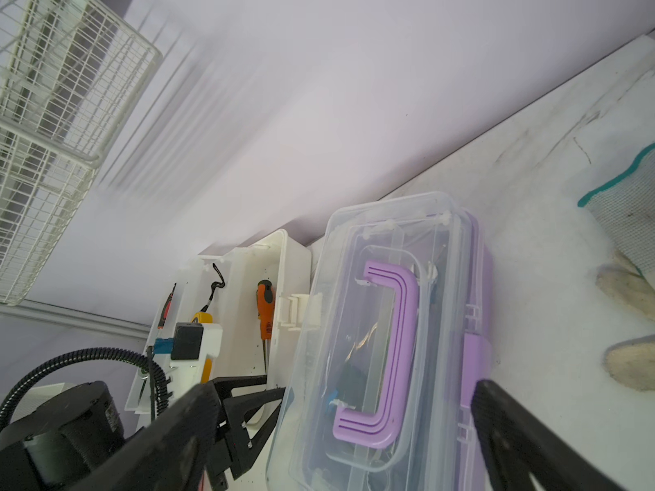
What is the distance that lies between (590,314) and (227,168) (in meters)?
0.452

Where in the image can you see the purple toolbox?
(399, 340)

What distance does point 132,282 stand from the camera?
645 mm

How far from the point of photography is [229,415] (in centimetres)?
30.5

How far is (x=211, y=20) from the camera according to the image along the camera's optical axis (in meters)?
0.281

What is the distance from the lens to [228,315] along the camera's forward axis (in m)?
0.496

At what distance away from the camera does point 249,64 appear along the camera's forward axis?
0.313 m

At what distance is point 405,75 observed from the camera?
1.113ft

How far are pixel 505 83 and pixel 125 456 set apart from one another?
475 millimetres

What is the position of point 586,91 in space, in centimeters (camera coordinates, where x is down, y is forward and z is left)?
(-16.6, 30.1, -29.9)

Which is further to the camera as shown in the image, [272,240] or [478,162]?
[272,240]

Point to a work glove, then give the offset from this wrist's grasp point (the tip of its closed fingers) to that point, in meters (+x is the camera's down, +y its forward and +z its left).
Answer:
(654,191), offset (-0.087, 0.095, -0.236)

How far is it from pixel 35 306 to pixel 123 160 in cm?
54.0

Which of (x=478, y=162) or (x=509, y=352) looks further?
(x=478, y=162)

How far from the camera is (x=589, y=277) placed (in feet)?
0.777

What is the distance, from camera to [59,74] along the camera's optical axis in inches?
10.88

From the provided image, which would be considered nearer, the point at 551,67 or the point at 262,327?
the point at 551,67

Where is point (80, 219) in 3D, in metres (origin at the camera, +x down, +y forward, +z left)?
(-0.042, 0.483, 0.415)

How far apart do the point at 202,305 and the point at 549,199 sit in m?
0.586
